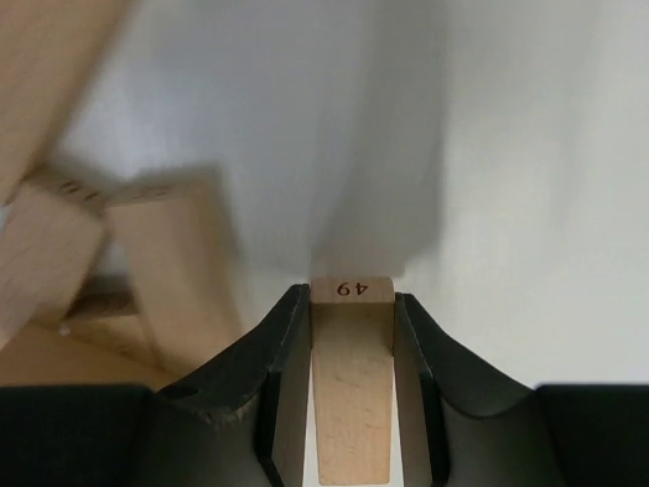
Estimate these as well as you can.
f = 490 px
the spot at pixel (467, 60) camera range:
128 mm
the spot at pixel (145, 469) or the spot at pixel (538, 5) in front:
the spot at pixel (145, 469)
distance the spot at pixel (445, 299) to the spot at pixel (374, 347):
38 mm
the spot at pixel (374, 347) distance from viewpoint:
139 mm
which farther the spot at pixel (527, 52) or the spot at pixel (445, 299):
the spot at pixel (445, 299)
